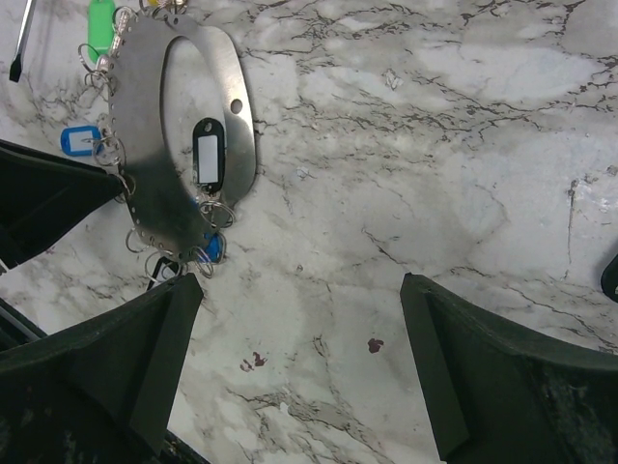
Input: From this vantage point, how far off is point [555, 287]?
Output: Around 17.0 centimeters.
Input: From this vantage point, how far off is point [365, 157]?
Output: Around 20.3 centimeters.
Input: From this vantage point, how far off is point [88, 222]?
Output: Around 30.2 centimeters.
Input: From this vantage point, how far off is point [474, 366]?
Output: Around 8.3 centimeters.
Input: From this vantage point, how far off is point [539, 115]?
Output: Around 16.8 centimeters.
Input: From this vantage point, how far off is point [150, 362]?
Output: Around 10.7 centimeters.
